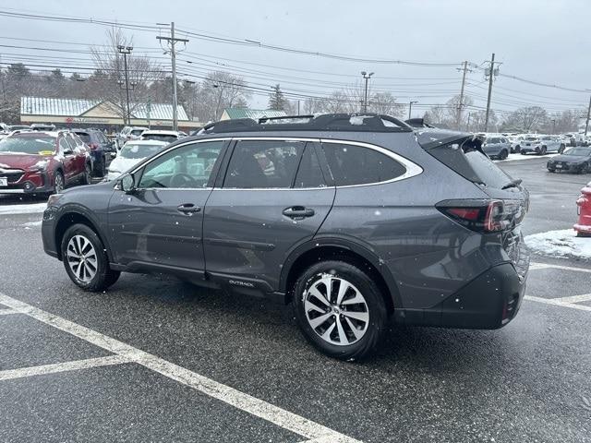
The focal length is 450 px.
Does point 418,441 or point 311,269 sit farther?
point 311,269

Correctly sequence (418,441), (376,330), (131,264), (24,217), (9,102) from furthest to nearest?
(9,102) > (24,217) > (131,264) > (376,330) > (418,441)

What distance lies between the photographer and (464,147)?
10.9 ft

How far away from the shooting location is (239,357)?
3.45 meters

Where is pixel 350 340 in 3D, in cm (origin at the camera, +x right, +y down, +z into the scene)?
(41, 89, 337)

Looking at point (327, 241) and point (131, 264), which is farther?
point (131, 264)

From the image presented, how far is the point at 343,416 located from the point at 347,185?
156 centimetres

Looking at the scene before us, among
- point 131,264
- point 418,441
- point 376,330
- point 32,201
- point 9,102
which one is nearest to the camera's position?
point 418,441

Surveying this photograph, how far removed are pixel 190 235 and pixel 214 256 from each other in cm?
29

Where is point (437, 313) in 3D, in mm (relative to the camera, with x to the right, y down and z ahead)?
(967, 627, 3059)

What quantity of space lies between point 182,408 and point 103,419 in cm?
45

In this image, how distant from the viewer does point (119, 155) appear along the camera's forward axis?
11.6 metres

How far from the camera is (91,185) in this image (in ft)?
15.8

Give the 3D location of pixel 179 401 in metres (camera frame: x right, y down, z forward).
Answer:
(-0.74, 1.15, 2.85)

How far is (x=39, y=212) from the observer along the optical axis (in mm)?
9617

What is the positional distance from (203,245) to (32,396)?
5.32ft

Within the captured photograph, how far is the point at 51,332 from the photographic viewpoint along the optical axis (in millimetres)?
3803

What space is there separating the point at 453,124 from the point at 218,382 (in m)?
63.4

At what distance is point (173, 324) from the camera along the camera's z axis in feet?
13.3

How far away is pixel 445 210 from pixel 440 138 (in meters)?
0.61

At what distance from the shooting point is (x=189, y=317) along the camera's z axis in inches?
166

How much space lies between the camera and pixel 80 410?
275 centimetres
